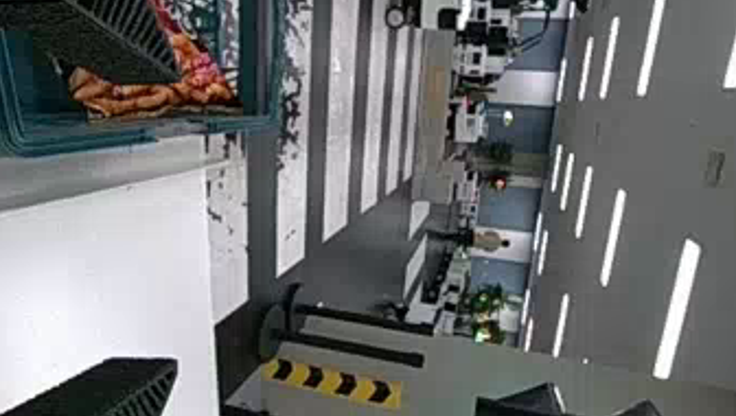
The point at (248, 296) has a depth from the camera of 94.9 inches.
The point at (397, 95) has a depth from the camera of 202.1 inches.
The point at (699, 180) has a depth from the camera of 150.1 inches.
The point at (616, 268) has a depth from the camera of 226.6 inches.
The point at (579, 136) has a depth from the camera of 379.2 inches.
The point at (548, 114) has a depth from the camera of 565.7 inches.
